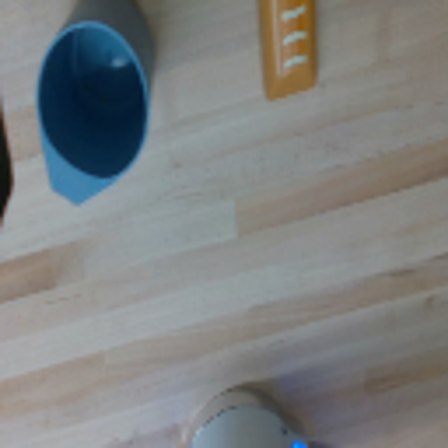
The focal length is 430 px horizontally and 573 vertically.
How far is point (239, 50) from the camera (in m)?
0.40
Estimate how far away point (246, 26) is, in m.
0.39
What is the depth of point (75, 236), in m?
0.45
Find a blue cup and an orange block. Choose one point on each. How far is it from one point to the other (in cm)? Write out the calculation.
Blue cup: at (92, 106), depth ≈ 40.3 cm
Orange block: at (292, 43), depth ≈ 38.0 cm
Difference across the image ≈ 18.5 cm
Depth difference = 40.3 − 38.0 = 2.3 cm
Total distance = √(difference across the image² + depth difference²) = √(18.5² + 2.3²) = 18.6 cm
